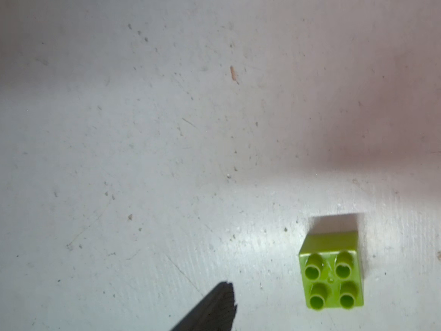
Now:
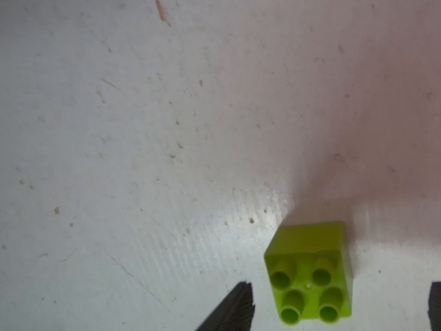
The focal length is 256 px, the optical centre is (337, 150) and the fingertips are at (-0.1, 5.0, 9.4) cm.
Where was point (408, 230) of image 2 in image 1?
[408, 240]
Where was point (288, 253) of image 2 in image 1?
[316, 253]
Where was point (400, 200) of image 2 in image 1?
[402, 215]
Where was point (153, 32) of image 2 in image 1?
[225, 88]
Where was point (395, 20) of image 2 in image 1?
[399, 86]
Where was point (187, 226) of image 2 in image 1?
[234, 232]
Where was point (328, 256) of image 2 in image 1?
[348, 255]
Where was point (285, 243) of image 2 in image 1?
[313, 246]
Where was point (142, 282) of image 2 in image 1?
[190, 279]
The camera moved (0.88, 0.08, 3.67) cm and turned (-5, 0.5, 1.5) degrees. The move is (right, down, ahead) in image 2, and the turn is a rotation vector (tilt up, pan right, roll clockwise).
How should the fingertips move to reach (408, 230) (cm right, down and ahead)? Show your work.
Same point in image 1: (408, 240)
Lens distortion: small, but non-square pixels can throw off triangulation
Depth by eye ≈ 11.4 cm
Right of the camera ≈ 3.1 cm
Down from the camera ≈ 3.3 cm
Offset = (right, down, depth) - fingertips = (3.1, 3.3, 11.4) - (-0.1, 5.0, 9.4) = (3.2, -1.7, 2.0) cm
Between the fingers? no
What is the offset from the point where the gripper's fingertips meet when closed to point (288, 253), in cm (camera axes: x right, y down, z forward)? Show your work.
Same point in image 1: (316, 253)
Lens distortion: small
Corrected for the turn = (316, 253) rotated by (5, -0.5, -1.5) degrees = (317, 228)
Parallax in x = 317 - 288 = 29 px
Pixels from centre = 317 - 337 = -20 px
Depth = (focal length · move right - pixels from centre · move ahead) / parallax = (256 · 0.88 - (-20) · 3.67) / 29 = (225.28 - (-73.4)) / 29 = 298.68 / 29 = 10.3 cm
Right of the camera ≈ -2.0 cm
Down from the camera ≈ 3.9 cm
Offset = (right, down, depth) - fingertips = (-2.0, 3.9, 10.3) - (-0.1, 5.0, 9.4) = (-1.9, -1.1, 0.9) cm
Between the fingers? maybe
